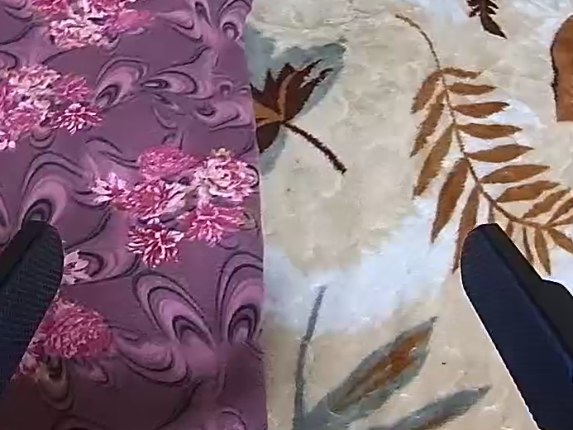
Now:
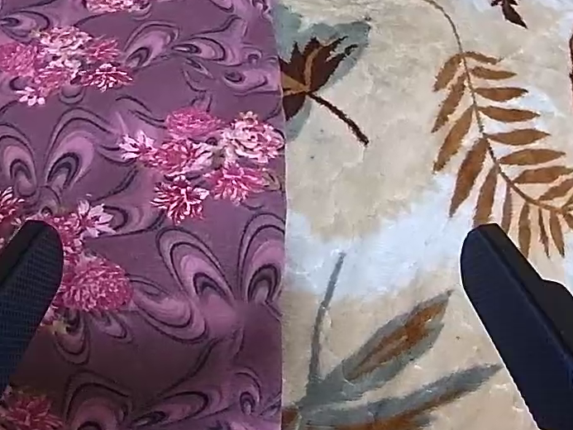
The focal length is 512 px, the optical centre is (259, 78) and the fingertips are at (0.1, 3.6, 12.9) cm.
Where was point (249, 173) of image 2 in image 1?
[223, 212]
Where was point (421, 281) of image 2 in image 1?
[404, 310]
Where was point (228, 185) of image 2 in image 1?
[203, 226]
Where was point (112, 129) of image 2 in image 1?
[83, 172]
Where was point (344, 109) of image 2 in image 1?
[320, 137]
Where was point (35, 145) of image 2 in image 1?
[7, 192]
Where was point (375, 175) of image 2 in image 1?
[354, 204]
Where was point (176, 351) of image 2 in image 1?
[159, 394]
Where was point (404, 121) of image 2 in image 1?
[382, 147]
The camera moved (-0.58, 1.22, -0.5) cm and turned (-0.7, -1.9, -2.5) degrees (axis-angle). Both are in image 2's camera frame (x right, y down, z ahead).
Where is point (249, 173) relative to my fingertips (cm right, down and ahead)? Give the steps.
Match in image 1: (223, 212)
Lens distortion: too large to triangulate
Estimated depth ≈ 20.8 cm
Right of the camera = (x − centre x) × depth ÷ focal length = (249 − 259) × 20.8 ÷ 512 = -0.4 cm
Down from the camera = (y − centre y) × depth ÷ focal length = (173 − 78) × 20.8 ÷ 512 = 3.9 cm
Offset = (right, down, depth) − fingertips = (-0.4, 3.9, 20.8) − (0.1, 3.6, 12.9) = (-0.5, 0.3, 7.9) cm
Is that point where the fingertips would close? no
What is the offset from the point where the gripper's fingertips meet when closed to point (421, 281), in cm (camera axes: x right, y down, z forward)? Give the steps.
Match in image 1: (404, 310)
Lens distortion: too large to triangulate
Estimated depth ≈ 20.4 cm
Right of the camera ≈ 7.1 cm
Down from the camera ≈ 8.9 cm
Offset = (right, down, depth) − fingertips = (7.1, 8.9, 20.4) − (0.1, 3.6, 12.9) = (7.0, 5.3, 7.5) cm
Is that point where the fingertips would close? no
